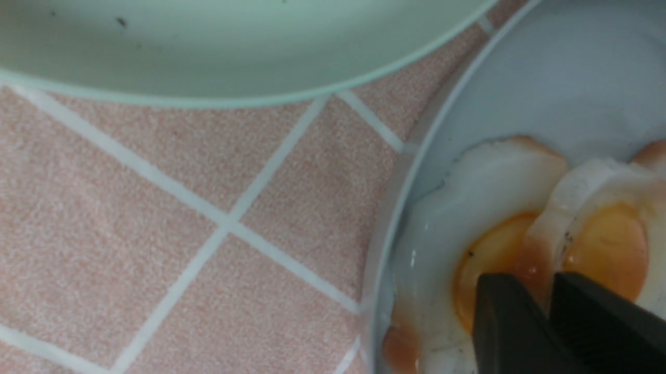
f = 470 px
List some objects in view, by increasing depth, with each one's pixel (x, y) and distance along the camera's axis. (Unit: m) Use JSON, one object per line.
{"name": "light green plate", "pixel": [206, 53], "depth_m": 0.085}
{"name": "fried egg", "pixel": [476, 224], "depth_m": 0.122}
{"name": "fried egg", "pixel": [604, 222], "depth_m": 0.124}
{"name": "gray plate", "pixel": [586, 79], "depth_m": 0.135}

